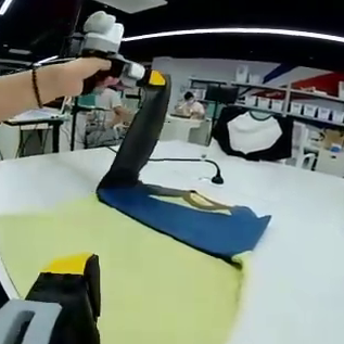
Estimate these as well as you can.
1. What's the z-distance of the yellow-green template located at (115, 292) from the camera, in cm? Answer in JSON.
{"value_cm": 23.1}
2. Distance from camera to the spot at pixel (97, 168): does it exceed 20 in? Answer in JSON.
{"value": true}
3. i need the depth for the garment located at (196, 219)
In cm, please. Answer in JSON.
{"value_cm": 41.5}
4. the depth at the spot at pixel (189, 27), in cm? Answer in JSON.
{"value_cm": 396.9}
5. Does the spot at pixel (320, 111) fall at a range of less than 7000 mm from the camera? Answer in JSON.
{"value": true}
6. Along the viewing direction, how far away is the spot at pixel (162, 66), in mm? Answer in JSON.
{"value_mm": 6538}
